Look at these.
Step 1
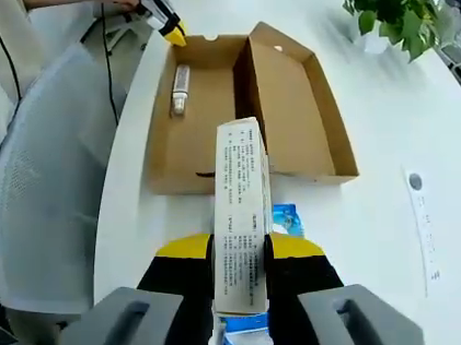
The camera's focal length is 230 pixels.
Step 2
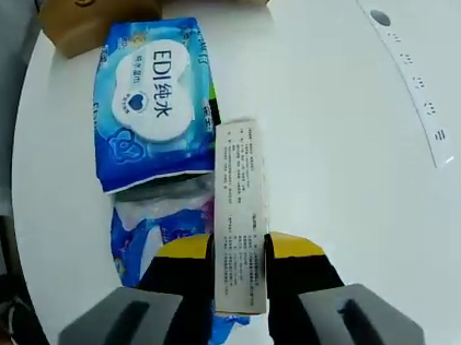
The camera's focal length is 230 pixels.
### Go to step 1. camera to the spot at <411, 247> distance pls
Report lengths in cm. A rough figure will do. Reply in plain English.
It's 32 cm away.

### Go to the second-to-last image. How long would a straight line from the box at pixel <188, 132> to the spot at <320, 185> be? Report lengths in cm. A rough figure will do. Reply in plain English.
Straight line: 24 cm.

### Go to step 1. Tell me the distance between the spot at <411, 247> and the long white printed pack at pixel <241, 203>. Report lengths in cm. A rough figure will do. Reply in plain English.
Around 40 cm.

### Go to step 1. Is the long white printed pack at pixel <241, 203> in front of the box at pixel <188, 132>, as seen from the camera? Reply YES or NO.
YES.

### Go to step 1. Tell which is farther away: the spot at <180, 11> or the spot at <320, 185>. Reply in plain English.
Looks like the spot at <180, 11>.

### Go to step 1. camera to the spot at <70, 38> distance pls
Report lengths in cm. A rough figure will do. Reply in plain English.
Approximately 146 cm.

